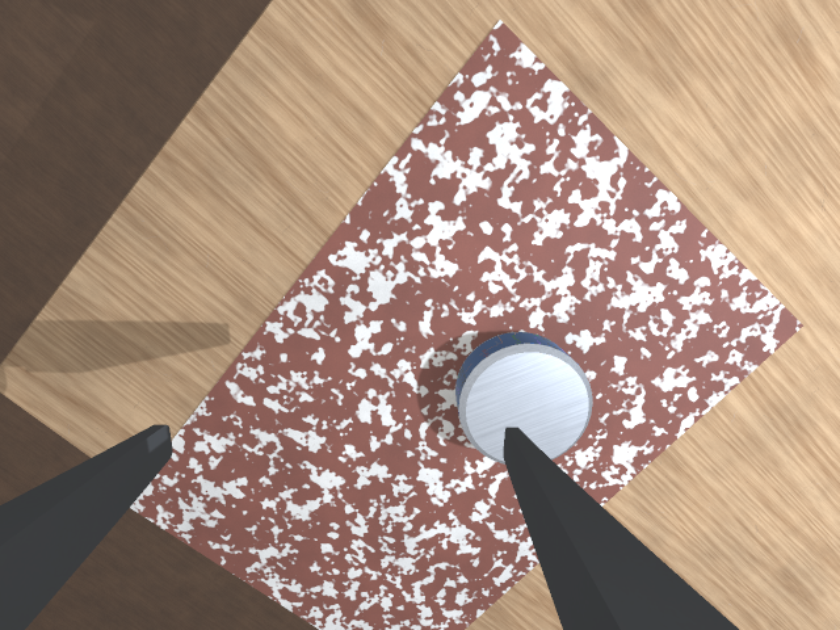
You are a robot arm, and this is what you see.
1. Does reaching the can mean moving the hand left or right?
Right.
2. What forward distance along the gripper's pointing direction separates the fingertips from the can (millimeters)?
111 millimeters.
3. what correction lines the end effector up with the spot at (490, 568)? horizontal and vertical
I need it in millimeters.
Right: 87 millimeters, then down: 208 millimeters.
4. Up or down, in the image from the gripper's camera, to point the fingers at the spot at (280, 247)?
Up.
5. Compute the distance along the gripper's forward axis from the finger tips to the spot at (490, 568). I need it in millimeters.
143 millimeters.
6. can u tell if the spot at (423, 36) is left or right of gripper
Right.
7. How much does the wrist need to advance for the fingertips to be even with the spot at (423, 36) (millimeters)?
154 millimeters.
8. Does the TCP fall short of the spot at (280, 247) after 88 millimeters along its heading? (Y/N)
Y.
